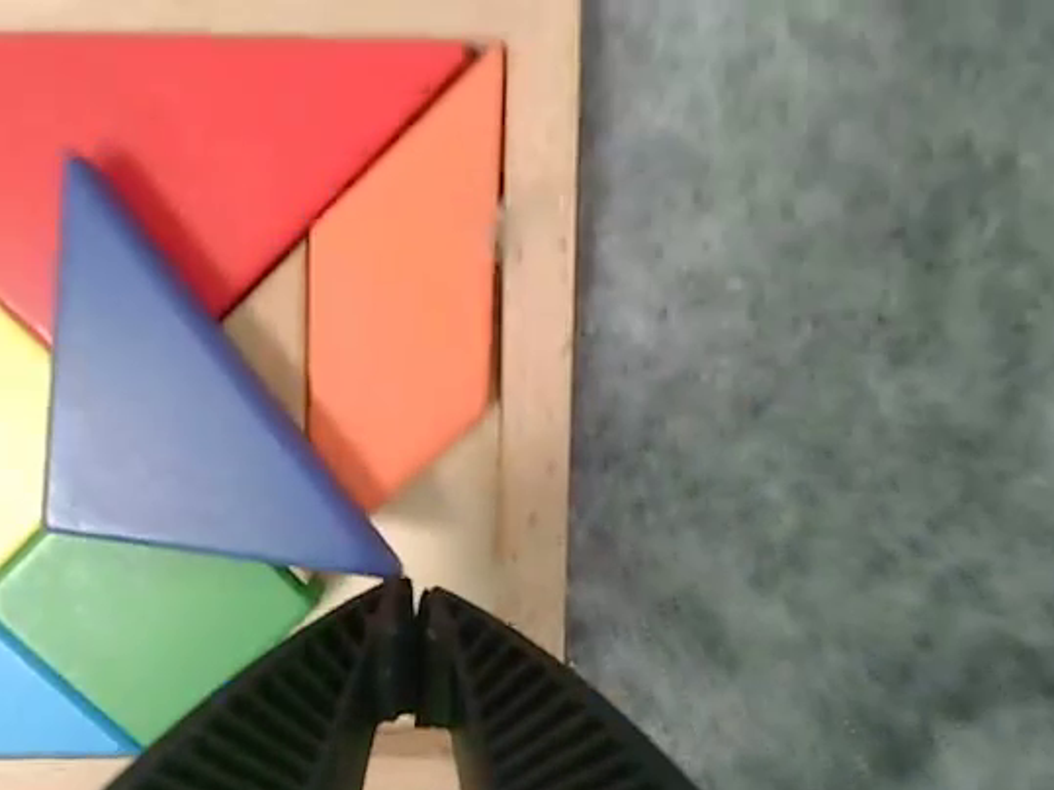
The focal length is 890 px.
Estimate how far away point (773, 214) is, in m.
0.132
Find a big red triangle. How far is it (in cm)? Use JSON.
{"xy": [229, 137], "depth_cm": 11.9}
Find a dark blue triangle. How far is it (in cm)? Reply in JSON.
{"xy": [176, 450], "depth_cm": 12.0}
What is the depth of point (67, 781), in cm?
13.6
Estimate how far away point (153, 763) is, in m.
0.089
